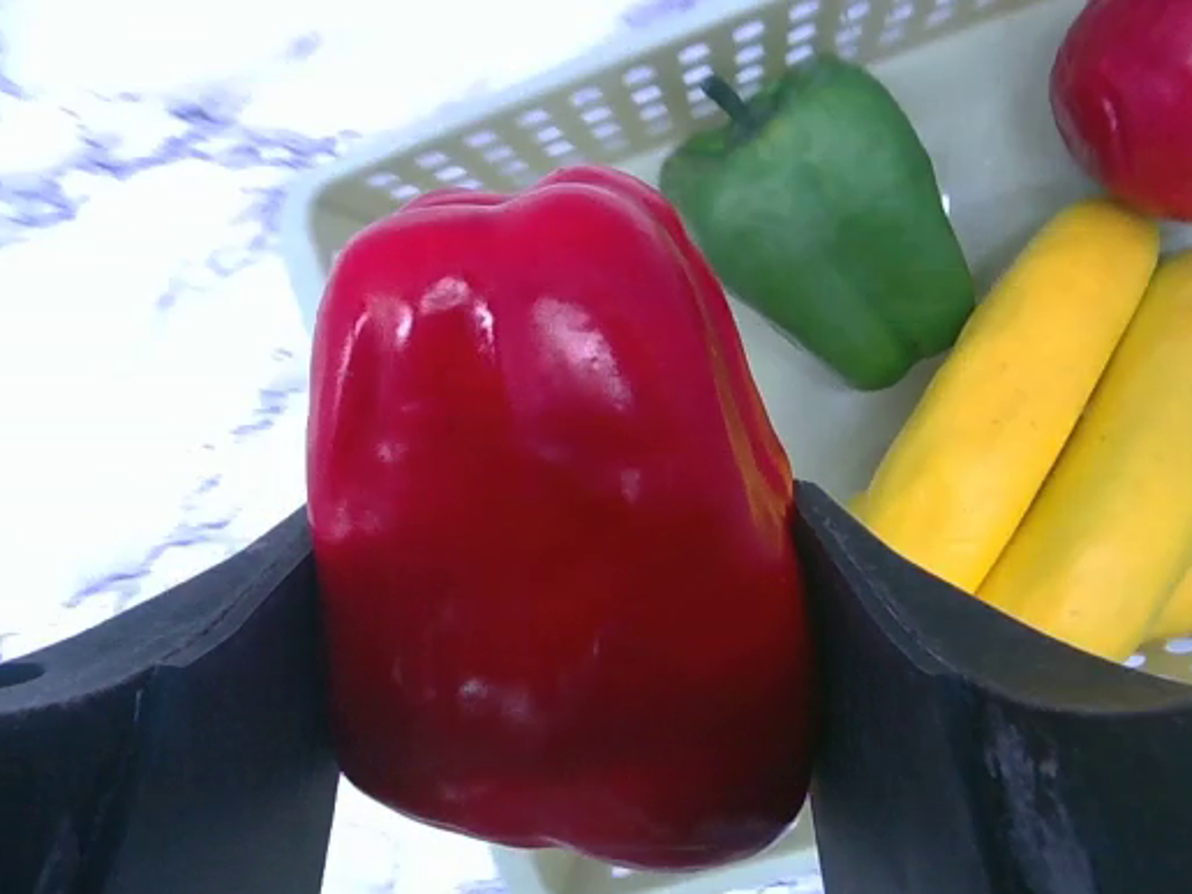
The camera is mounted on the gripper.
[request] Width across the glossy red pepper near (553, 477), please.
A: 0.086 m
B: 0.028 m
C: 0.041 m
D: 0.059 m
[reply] D
